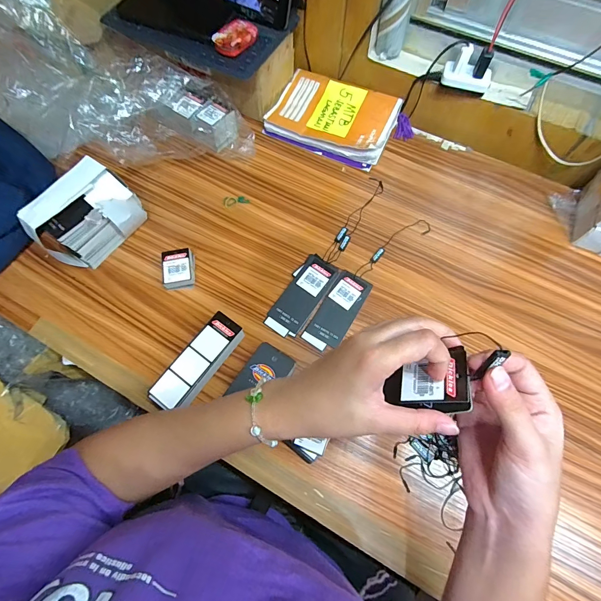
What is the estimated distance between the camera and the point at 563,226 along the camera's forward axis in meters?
0.505

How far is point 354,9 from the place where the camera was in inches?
19.79

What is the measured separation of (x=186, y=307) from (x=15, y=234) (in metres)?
0.261

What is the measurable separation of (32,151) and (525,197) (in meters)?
0.783

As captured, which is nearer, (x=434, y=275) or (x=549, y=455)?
(x=549, y=455)

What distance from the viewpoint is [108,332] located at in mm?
446

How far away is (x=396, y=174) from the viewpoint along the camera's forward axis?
54.9 cm

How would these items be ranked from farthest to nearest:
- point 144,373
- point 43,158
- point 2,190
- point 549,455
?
point 43,158, point 2,190, point 144,373, point 549,455

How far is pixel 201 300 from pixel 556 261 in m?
0.526

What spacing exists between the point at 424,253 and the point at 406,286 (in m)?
0.063

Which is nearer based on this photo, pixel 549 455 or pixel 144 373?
pixel 549 455

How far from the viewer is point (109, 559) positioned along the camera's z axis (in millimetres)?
204

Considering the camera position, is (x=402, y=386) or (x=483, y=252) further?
(x=483, y=252)

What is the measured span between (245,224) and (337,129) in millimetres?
236

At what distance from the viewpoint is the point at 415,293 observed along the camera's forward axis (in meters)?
0.473

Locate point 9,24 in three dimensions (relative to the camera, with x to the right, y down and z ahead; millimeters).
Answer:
(-332, -315, 381)

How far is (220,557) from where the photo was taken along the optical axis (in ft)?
0.769

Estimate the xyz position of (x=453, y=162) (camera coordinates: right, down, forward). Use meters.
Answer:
(0.262, -0.237, 0.563)

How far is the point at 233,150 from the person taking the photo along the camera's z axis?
0.554 meters

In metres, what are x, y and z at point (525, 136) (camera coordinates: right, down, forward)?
(0.367, -0.268, 0.535)

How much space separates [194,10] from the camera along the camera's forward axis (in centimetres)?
63.1

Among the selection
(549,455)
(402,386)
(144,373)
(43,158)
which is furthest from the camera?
(43,158)

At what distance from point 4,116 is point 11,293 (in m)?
0.336
